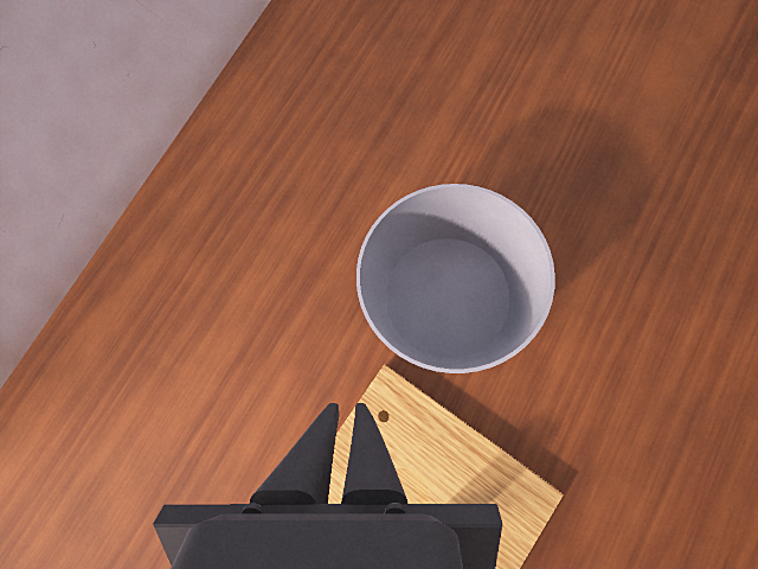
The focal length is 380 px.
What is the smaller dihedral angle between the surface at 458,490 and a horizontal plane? 0 degrees
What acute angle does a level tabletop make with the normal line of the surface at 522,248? 5 degrees
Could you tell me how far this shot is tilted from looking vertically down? 15 degrees
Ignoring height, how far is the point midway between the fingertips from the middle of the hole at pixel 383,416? 30 mm
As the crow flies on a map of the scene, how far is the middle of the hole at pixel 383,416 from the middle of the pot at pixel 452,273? 133 mm
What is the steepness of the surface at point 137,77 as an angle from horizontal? 90 degrees
